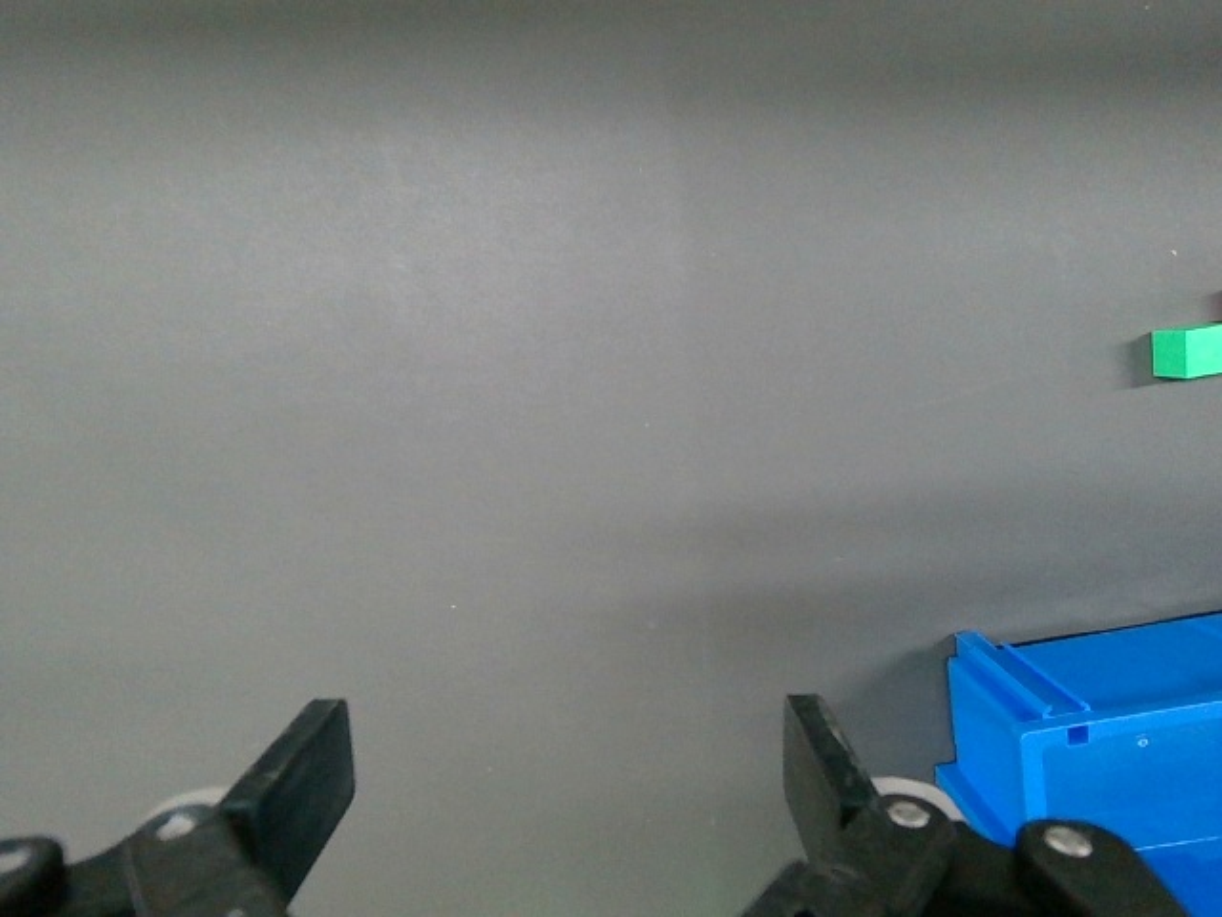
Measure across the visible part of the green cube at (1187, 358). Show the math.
True span ≈ 3.8 cm
Endpoints: (1184, 328), (1190, 379)
Span in pixels = sqrt((1190 - 1184)^2 + (379 - 328)^2) = 51 px
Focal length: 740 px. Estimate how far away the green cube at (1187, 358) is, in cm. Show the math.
Distance from the camera = focal length * true span / span in pixels = 740 * 3.8 / 51 = 55.1 cm
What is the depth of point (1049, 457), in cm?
57.7
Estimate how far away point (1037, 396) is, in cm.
57.0
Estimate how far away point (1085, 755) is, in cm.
61.5
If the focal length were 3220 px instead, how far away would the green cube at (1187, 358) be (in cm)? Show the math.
Distance from the camera = focal length * true span / span in pixels = 3220 * 3.8 / 51 = 239.9 cm
